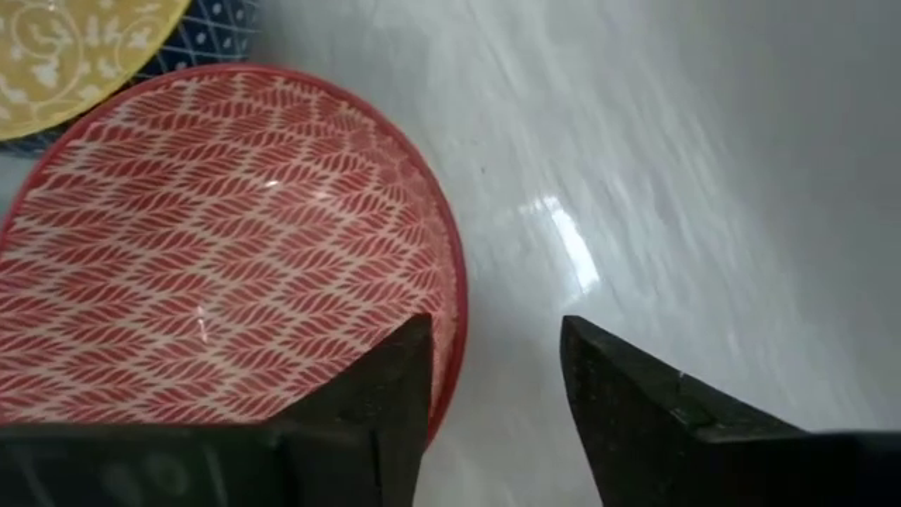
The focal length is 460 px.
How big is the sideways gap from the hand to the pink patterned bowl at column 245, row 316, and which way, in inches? Left: 3.2in
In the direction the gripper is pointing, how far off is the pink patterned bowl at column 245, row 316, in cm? Approx. 3.9cm
